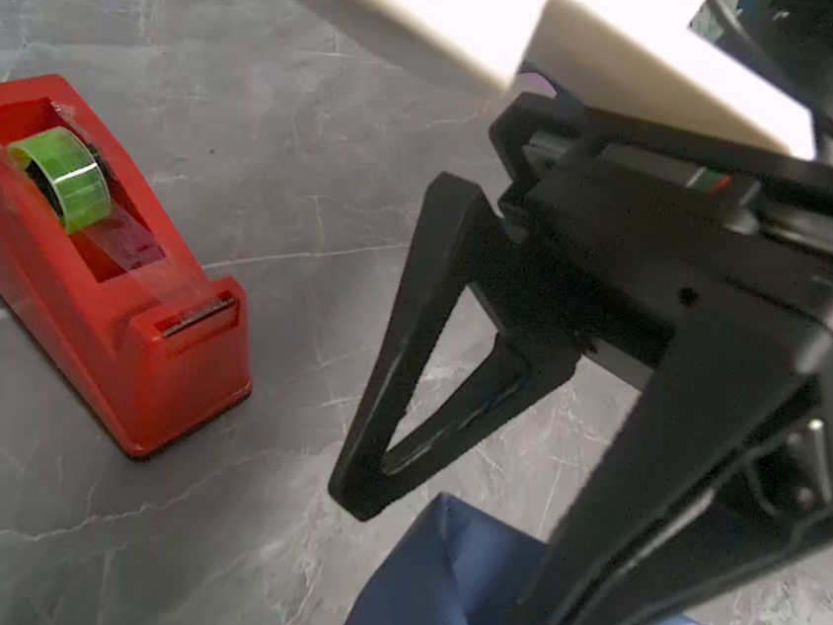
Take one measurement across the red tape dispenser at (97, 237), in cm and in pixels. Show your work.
Real span ≈ 7.4 cm
Edge pixels: (11, 307), (153, 193)
Span in pixels = √((153 − 11)² + (307 − 193)²) = 182 px
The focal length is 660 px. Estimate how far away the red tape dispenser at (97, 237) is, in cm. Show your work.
Distance = focal length × real span / span in pixels = 660 × 7.4 / 182 = 26.8 cm
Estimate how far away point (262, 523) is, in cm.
28.3
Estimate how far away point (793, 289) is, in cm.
10.5
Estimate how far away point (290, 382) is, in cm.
33.1
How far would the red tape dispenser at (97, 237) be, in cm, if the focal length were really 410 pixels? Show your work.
Distance = focal length × real span / span in pixels = 410 × 7.4 / 182 = 16.7 cm
